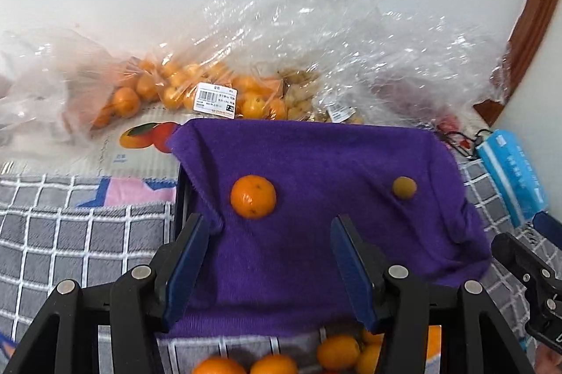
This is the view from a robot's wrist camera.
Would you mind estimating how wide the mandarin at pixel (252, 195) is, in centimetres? 4.4 centimetres
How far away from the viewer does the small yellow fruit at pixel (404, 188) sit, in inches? 11.0 inches
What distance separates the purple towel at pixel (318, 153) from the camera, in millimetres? 315 millimetres
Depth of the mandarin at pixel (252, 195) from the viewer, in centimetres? 23.5 centimetres
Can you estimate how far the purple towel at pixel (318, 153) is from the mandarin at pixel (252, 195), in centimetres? 11.3 centimetres
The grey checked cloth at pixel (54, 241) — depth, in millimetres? 196 millimetres
